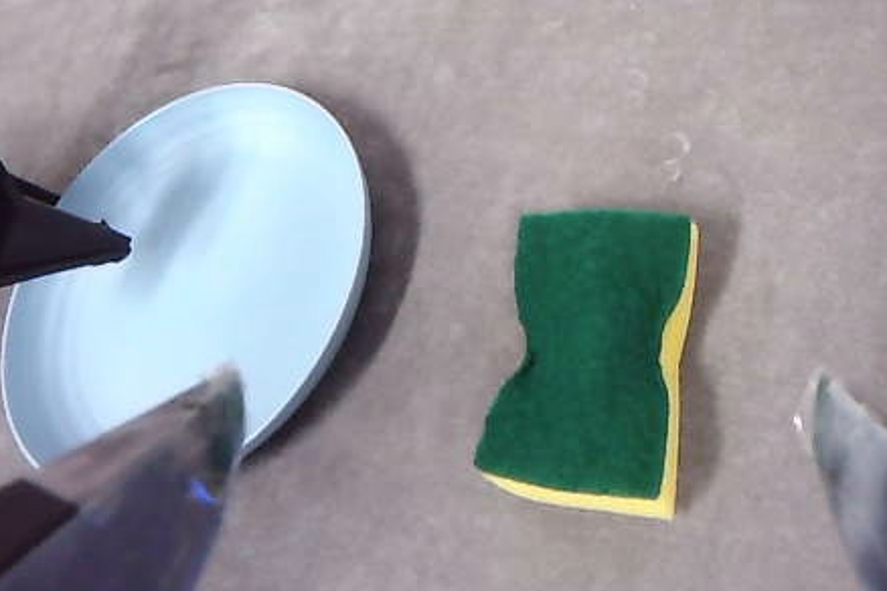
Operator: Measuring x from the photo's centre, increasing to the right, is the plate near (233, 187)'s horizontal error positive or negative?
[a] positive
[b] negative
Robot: b
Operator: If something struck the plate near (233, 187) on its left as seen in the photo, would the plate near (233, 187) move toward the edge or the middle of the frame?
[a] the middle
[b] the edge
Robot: a
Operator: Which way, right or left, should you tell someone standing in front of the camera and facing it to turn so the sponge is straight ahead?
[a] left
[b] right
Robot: a
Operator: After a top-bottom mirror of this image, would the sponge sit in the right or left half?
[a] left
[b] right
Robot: b
